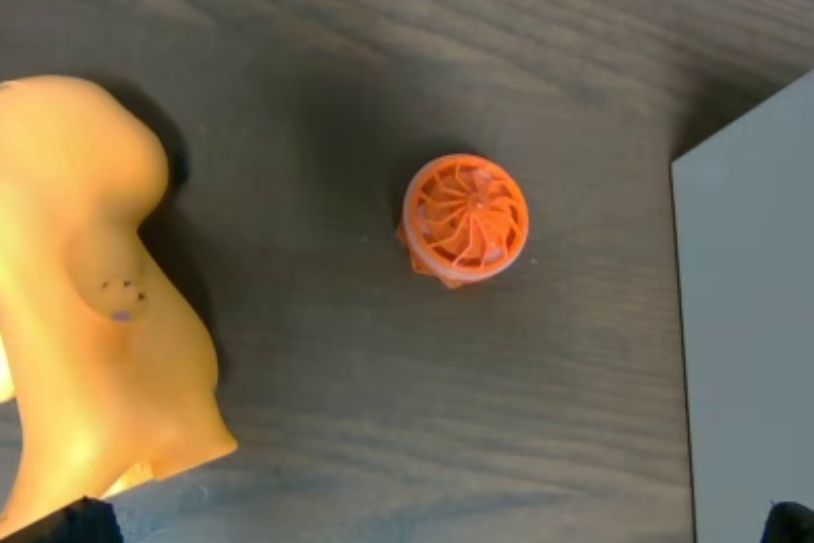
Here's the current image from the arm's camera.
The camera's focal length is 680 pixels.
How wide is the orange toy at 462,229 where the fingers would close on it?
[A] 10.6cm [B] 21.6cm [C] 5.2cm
C
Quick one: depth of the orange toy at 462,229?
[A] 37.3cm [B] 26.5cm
B
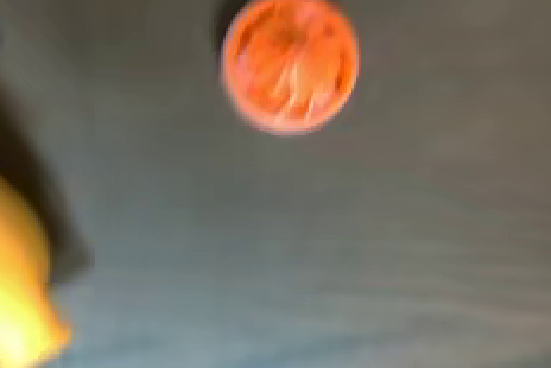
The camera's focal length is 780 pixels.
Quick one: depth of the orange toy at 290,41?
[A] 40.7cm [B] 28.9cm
B
